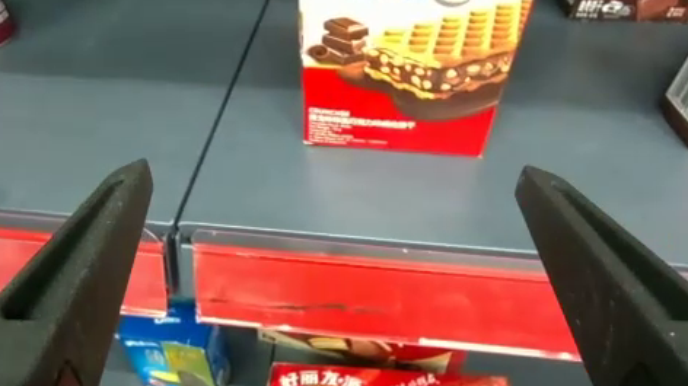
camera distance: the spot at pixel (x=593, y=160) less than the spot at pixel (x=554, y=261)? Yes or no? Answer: no
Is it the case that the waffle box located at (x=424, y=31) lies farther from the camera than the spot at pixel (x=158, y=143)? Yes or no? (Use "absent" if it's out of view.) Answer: no
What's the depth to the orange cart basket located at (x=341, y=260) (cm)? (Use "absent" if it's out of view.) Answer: absent
